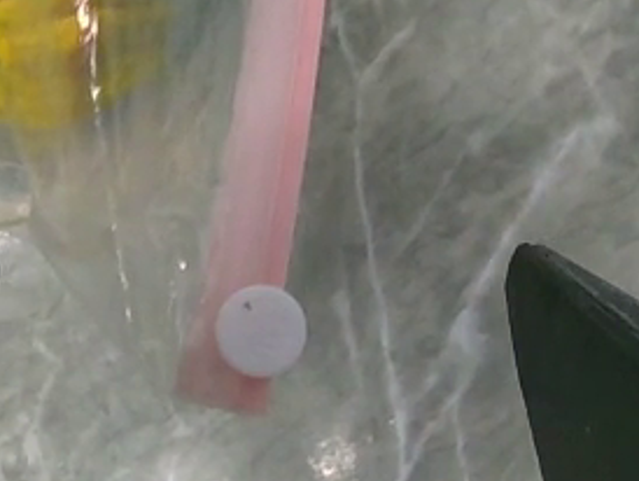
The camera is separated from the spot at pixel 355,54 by 12.3 inches.
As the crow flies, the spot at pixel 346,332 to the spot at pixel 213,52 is 6.0 inches.
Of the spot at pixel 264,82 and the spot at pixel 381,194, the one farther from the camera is the spot at pixel 381,194.
